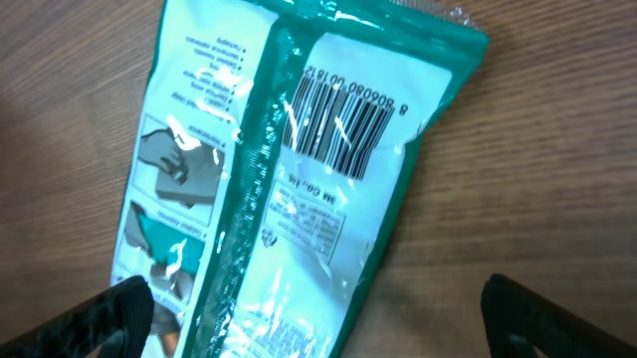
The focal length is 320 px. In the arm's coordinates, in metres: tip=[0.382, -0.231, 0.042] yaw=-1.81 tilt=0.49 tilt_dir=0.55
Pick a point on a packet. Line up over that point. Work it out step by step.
Packet: at (302, 89)
Where the gripper would land: (346, 257)
Error right in the image ≈ -0.018 m
Error up in the image ≈ 0.064 m
Image right, in the arm's axes = (cos(yaw), sin(yaw)) = (cos(-1.81), sin(-1.81)) = (-0.237, -0.972)
Image up, in the arm's axes = (-sin(yaw), cos(yaw)) = (0.972, -0.237)
Move = error right × image right + error up × image up = -0.018 × (-0.237, -0.972) + 0.064 × (0.972, -0.237) = (0.066, 0.002) m
Goal = tip + move = (0.382, -0.231) + (0.066, 0.002) = (0.448, -0.229) m
Distance to move = √(0.066² + 0.002²) = 0.066 m
Lined up before moving (within 0.02 m)? 0.066 ≥ 0.02, so no
